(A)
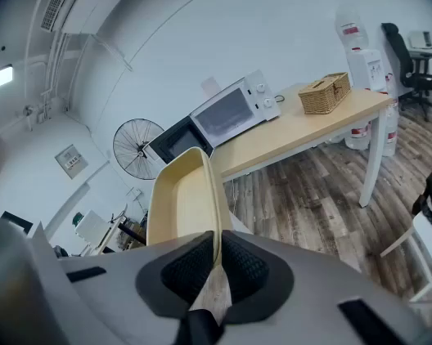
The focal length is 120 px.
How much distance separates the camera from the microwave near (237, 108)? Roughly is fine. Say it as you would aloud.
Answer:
twenty-five inches
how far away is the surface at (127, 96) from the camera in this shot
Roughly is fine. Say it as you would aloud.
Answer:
fifty-nine inches
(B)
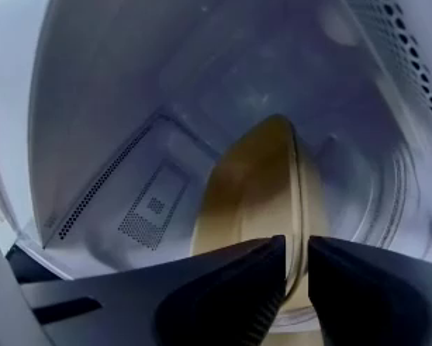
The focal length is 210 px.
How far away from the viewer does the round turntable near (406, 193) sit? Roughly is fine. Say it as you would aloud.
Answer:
five inches
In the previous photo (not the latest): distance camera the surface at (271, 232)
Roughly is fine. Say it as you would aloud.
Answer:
thirty-eight inches
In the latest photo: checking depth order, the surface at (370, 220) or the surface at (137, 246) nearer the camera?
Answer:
the surface at (370, 220)
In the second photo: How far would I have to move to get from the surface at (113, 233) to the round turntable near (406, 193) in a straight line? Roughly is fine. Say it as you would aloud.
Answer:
thirteen inches
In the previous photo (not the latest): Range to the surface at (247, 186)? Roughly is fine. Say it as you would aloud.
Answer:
sixty-three inches
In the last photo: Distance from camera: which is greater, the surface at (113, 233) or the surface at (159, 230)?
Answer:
the surface at (159, 230)
